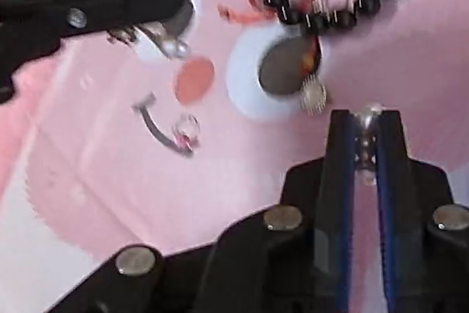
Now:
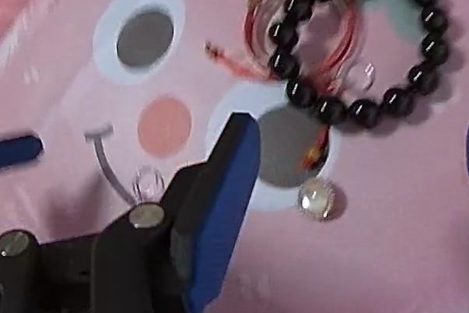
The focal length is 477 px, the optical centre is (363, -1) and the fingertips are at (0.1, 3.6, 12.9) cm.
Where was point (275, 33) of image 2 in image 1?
out of view
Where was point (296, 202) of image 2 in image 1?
[297, 105]
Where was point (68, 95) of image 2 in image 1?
[117, 84]
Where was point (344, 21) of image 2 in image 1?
out of view
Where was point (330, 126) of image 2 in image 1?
[318, 37]
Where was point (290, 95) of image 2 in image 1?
[283, 20]
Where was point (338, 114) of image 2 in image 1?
[322, 25]
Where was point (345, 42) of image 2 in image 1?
out of view
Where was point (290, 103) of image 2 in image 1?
[286, 30]
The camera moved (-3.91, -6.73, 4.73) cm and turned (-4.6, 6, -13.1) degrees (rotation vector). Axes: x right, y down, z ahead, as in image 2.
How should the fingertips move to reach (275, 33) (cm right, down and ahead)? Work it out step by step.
In image 1: out of view, so can't triangulate
Estimated depth ~ 22.4 cm
Right of the camera = (x - centre x) * depth / focal length = (275 - 363) * 22.4 / 477 = -4.1 cm
Down from the camera = (y - centre y) * depth / focal length = (33 - (-1)) * 22.4 / 477 = 1.6 cm
Offset = (right, down, depth) - fingertips = (-4.1, 1.6, 22.4) - (0.1, 3.6, 12.9) = (-4.2, -2.0, 9.5) cm
If I closed now, would that point be between the fingertips? no
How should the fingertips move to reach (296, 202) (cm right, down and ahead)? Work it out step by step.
In image 1: (297, 105)
Lens distortion: too large to triangulate
Estimated depth ~ 20.2 cm
Right of the camera ~ -3.1 cm
Down from the camera ~ 9.3 cm
Offset = (right, down, depth) - fingertips = (-3.1, 9.3, 20.2) - (0.1, 3.6, 12.9) = (-3.2, 5.7, 7.3) cm
If I closed now, would that point be between the fingertips? no
